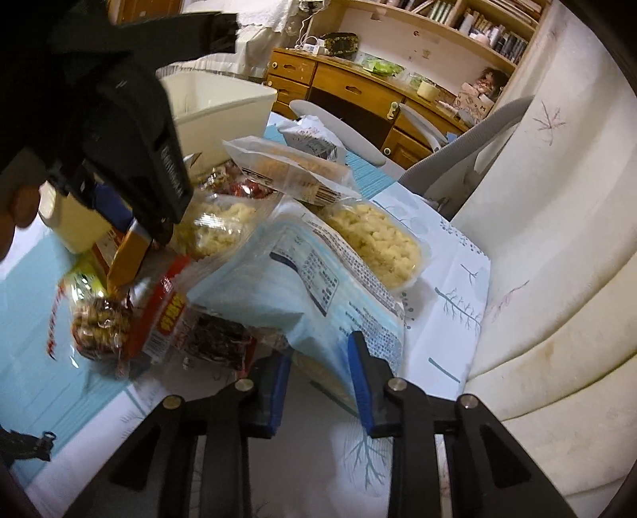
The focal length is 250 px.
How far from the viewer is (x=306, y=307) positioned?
0.119 meters

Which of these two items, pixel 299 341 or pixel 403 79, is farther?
pixel 403 79

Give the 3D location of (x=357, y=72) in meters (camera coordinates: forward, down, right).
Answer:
(0.828, -0.933, 0.173)

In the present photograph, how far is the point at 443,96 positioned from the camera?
1.011 meters

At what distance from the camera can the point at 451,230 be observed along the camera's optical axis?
13.43 inches

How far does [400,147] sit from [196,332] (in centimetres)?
112.8

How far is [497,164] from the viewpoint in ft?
0.924

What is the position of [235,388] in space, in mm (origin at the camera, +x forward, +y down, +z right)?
(75, 40, -29)

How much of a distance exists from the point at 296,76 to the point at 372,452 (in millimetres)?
1481

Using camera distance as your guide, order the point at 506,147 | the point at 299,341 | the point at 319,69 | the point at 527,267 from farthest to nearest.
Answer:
the point at 319,69, the point at 506,147, the point at 527,267, the point at 299,341

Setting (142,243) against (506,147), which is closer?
(142,243)

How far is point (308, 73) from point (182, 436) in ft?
4.643

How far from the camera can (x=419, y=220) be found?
32.8cm

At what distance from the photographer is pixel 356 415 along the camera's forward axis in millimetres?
166

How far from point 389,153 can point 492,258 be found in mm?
878

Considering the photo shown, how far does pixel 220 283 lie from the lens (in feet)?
0.352

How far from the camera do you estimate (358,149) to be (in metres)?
0.388

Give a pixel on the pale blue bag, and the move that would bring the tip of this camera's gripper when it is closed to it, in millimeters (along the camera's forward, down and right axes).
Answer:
[319,295], offset (2, -25, -1)
